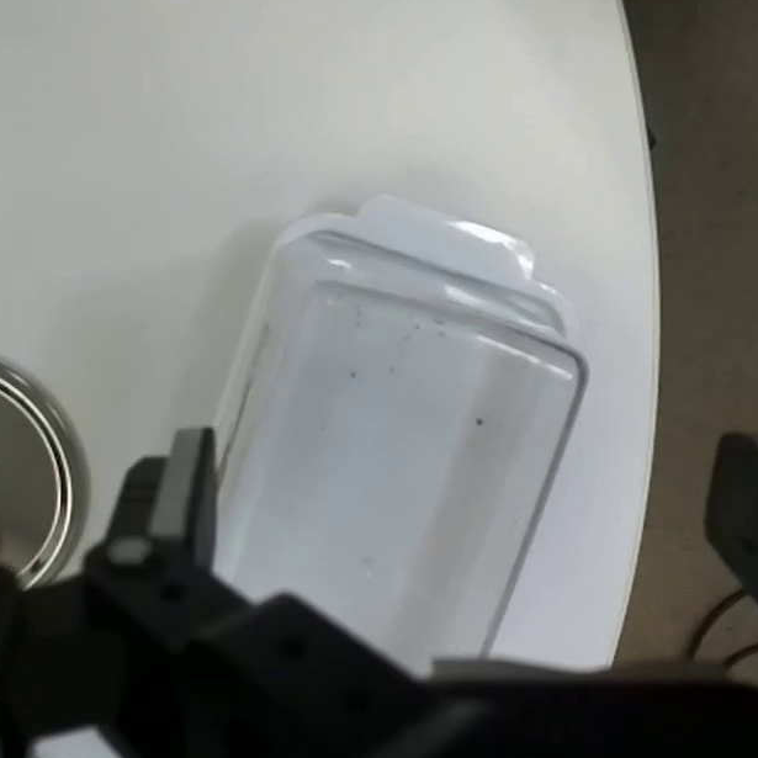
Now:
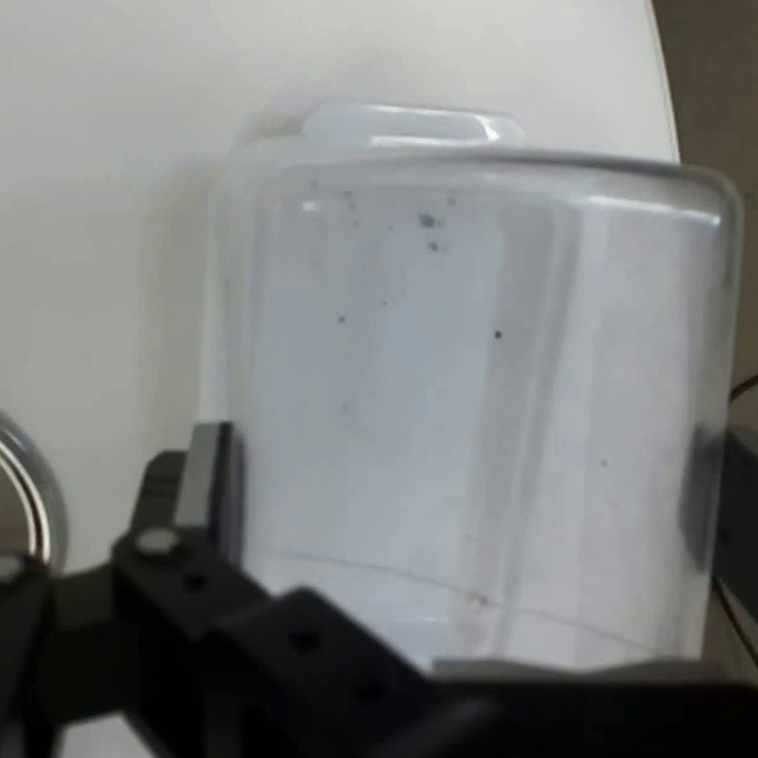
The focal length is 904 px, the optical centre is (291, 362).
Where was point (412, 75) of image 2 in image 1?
[449, 190]
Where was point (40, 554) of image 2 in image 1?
[53, 532]
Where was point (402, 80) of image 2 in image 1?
[440, 192]
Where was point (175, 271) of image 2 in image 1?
[225, 311]
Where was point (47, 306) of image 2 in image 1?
[115, 319]
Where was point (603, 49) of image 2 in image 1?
[609, 199]
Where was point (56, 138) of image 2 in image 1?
[153, 185]
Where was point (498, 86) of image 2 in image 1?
[518, 212]
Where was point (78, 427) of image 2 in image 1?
[116, 426]
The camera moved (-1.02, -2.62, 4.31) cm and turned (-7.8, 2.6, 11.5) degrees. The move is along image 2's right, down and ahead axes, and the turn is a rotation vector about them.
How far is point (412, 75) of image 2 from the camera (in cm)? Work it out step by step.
In image 1: (449, 190)
Lens distortion: small
Without the rotation = (449, 190) rotated by (7.8, -2.6, -11.5) degrees = (361, 35)
Disparity in x = 361 - 412 = -51 px
Pixels from centre = 361 - 291 = 70 px
Depth = (focal length * move right - pixels from centre * move ahead) / disparity = (904 * (-1.02) - 70 * 4.31) / (-51) = (-922.08 - 301.7) / (-51) = -1223.78 / (-51) = 24.0 cm
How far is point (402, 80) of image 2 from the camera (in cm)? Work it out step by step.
In image 1: (440, 192)
Lens distortion: small
Without the rotation = (440, 192) rotated by (7.8, -2.6, -11.5) degrees = (353, 39)
Disparity in x = 353 - 402 = -49 px
Pixels from centre = 353 - 291 = 62 px
Depth = (focal length * move right - pixels from centre * move ahead) / disparity = (904 * (-1.02) - 62 * 4.31) / (-49) = (-922.08 - 267.22) / (-49) = -1189.3 / (-49) = 24.3 cm
